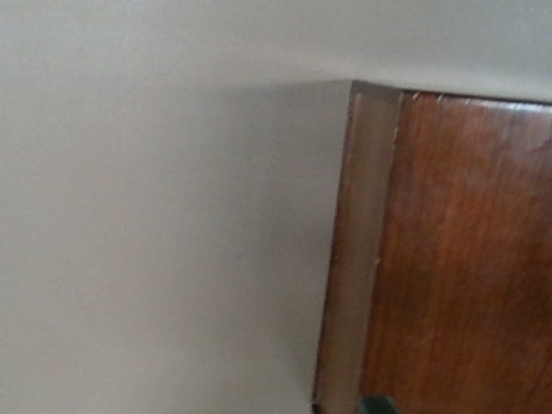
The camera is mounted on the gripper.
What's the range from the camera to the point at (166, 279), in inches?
Depth: 25.3 in.
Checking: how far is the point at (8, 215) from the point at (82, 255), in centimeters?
roughly 8.8 cm
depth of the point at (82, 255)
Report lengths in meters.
It's 0.635 m away.
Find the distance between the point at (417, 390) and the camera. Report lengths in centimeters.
About 44.5 cm from the camera.
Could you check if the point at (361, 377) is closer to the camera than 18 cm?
no
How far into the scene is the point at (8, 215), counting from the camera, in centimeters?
62.4 cm from the camera.
